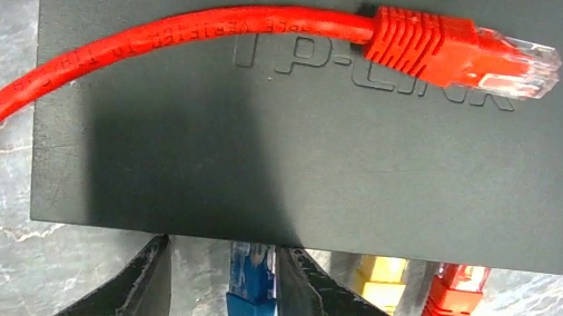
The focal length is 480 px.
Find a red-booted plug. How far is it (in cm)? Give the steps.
Location: (450, 52)
Opposite edges: (372, 39), (557, 70)
Apparent span = √((557 − 372)² + (70 − 39)²) = 188 px
Real span ≈ 4.4 cm
Depth = focal length × real span ÷ apparent span = 480 × 4.4 ÷ 188 = 11.2 cm
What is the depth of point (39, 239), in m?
0.147
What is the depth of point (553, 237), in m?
0.136
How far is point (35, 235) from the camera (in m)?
0.147
